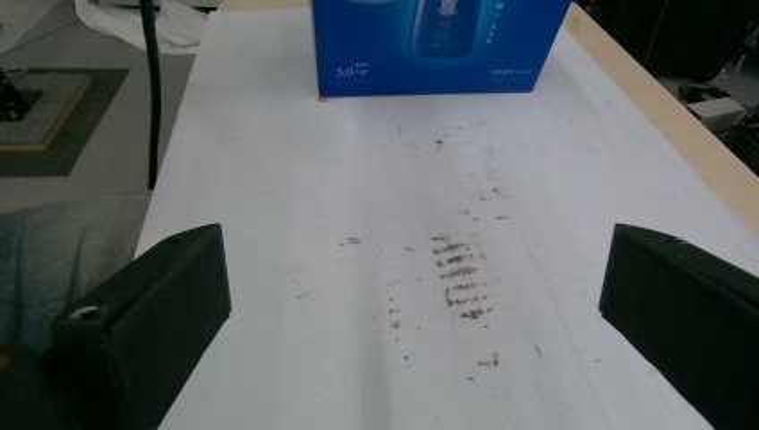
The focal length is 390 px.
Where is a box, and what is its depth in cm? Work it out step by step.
Pixel: (400, 47)
Endpoints: (315, 48), (550, 48)
Apparent span = 550 − 315 = 235 px
Actual span ≈ 24.3 cm
Depth = focal length × actual span / apparent span = 390 × 24.3 / 235 = 40.3 cm
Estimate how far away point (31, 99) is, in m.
1.38
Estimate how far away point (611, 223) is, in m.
0.33
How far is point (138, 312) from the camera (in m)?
0.06
